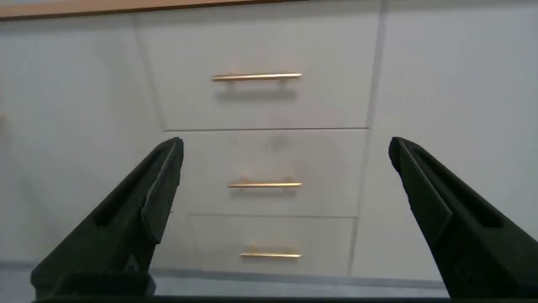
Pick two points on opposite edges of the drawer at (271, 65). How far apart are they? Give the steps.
Physical span ≈ 37.1 cm
Opposite edges: (151, 69), (372, 63)
Span in pixels = √((372 − 151)² + (69 − 63)²) = 221 px
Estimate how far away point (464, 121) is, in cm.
47.4
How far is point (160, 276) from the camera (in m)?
0.83
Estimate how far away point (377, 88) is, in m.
0.46
